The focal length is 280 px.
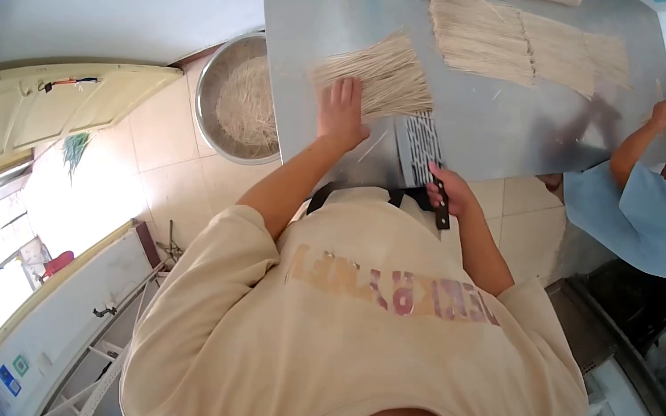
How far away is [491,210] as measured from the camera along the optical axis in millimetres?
1475

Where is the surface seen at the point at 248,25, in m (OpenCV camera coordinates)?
(-0.447, -0.901, 1.103)

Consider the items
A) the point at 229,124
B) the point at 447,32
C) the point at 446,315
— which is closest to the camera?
the point at 446,315

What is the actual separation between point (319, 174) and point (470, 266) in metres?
0.343

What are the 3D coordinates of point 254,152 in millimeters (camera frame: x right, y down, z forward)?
(-439, -303, 1450)

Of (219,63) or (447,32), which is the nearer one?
(447,32)

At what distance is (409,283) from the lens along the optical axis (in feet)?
0.951

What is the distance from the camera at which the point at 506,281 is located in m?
0.425

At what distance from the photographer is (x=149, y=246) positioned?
1.698 m

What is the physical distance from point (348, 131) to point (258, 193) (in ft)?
0.741

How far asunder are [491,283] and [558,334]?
0.198 metres

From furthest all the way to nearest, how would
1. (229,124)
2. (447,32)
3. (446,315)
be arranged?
(229,124) → (447,32) → (446,315)

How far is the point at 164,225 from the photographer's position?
165.2cm

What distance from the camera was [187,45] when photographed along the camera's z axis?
1.124 metres

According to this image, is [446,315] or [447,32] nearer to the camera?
[446,315]

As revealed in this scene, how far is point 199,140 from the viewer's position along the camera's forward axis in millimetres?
1468

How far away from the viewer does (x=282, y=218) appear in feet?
1.367

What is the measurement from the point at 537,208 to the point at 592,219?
0.947 meters

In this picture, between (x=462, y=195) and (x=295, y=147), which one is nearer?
(x=462, y=195)

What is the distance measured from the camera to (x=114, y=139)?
4.841ft

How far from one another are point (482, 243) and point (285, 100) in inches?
21.04

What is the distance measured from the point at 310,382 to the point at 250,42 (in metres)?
1.675

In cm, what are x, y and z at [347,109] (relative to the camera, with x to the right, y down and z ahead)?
(2.8, -19.9, 52.6)
